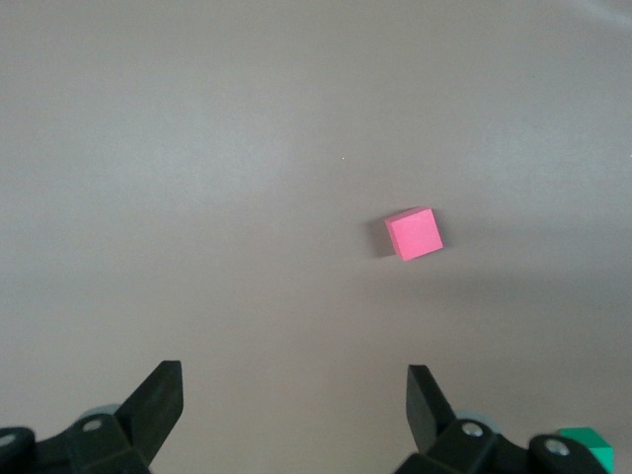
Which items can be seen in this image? The image shows a pink cube, a partly hidden green block, and two black gripper fingers over a plain grey surface.
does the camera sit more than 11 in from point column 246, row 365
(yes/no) yes
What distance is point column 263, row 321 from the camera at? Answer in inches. 24.6 in
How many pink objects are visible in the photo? There is one pink object visible.
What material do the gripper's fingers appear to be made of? The gripper's fingers appear to be made of black plastic or metal.
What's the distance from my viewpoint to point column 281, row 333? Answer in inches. 24.7 in
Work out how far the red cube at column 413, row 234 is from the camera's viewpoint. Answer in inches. 21.2 in
